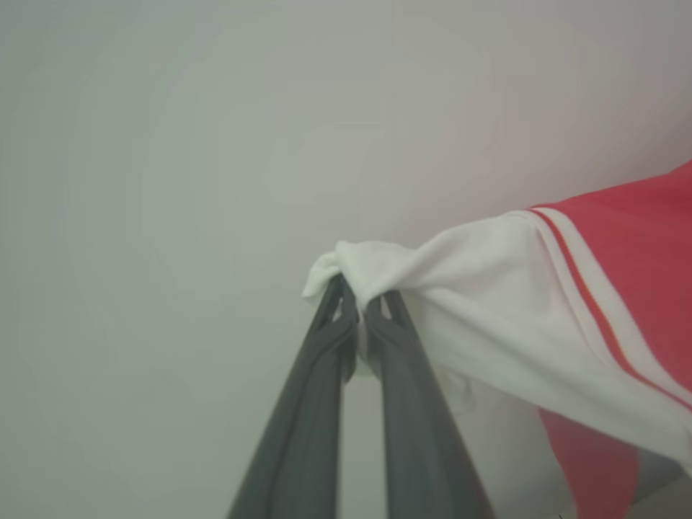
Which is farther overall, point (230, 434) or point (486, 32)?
point (230, 434)

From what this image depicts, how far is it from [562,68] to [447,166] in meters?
0.12

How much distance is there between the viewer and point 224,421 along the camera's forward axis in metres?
0.37

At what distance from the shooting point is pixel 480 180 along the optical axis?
0.984ft

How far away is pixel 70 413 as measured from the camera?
341mm

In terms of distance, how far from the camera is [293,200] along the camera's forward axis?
292 mm

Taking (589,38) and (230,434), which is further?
(230,434)

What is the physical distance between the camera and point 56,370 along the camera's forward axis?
32.4cm

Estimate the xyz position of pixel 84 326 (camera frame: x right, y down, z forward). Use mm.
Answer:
(-220, 57, 312)

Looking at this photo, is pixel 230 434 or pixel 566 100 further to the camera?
pixel 230 434

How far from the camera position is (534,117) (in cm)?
28.4

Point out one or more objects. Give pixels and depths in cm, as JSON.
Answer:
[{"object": "plain pale wall", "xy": [135, 179], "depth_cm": 27.0}]

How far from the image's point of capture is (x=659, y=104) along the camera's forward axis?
28.3 cm

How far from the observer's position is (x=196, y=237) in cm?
29.4

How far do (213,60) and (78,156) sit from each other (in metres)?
0.12

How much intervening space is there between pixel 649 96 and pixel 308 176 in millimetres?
311

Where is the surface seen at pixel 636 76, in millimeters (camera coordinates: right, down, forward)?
(253, -161, 274)

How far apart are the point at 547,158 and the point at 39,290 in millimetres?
439
